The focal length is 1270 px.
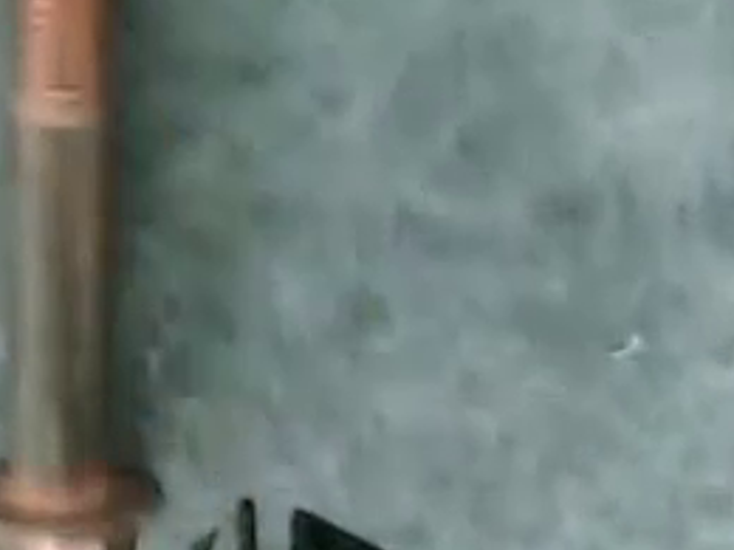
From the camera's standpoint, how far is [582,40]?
12.2cm

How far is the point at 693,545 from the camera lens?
5.45 inches

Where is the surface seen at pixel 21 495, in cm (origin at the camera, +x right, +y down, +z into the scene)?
(-3.6, 2.3, 13.2)

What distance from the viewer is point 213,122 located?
127mm

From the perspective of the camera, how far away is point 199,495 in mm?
139

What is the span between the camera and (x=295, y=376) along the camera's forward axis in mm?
135

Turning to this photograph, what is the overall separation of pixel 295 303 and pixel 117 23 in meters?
0.032

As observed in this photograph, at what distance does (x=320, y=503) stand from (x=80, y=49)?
0.054m

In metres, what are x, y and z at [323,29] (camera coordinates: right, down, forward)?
(-0.004, -0.023, 0.123)

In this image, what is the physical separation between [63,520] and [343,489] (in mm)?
30

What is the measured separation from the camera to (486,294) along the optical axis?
13.0 cm

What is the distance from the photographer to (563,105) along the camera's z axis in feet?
0.406

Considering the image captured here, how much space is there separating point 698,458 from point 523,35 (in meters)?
0.049

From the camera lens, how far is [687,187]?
126mm

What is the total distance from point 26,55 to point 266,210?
2.6cm

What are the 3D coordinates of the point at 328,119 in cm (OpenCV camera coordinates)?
(-0.4, -1.5, 12.6)

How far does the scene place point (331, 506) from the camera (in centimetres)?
13.9

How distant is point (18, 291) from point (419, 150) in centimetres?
4.2
